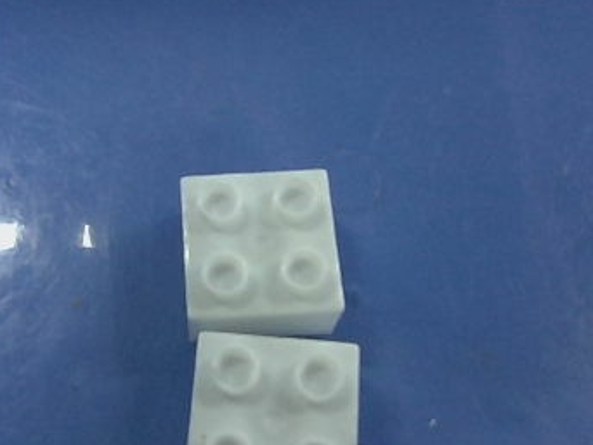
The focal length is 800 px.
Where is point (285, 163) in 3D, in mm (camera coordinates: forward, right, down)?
(197, -3, -14)

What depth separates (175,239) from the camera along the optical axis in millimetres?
187

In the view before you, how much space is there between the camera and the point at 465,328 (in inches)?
7.30

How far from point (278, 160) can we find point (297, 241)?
0.116ft

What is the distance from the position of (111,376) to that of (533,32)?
5.52 inches

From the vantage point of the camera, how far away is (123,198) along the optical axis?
189mm

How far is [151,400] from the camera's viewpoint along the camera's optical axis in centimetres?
17.2

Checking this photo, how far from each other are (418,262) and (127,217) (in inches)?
2.72

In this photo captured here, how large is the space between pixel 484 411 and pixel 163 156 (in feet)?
0.31

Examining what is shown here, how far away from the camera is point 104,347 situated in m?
0.18

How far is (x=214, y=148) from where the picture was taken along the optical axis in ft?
0.65

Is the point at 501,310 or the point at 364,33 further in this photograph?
the point at 364,33

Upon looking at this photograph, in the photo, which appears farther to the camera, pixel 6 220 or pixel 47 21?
pixel 47 21

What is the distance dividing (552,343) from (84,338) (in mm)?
105

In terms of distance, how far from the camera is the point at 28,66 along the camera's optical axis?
0.20 metres

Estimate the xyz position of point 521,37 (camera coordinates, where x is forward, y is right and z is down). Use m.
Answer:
(0.217, 0.059, -0.049)

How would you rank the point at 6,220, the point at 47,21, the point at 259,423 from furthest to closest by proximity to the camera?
1. the point at 47,21
2. the point at 6,220
3. the point at 259,423

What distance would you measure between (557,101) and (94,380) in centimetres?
13.4

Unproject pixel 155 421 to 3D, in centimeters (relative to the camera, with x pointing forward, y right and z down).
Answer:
(17.1, -3.0, 4.3)

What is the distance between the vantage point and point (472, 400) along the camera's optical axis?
179mm

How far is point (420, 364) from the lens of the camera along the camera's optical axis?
181mm

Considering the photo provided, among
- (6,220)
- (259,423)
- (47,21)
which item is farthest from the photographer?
(47,21)

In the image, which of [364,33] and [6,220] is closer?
[6,220]
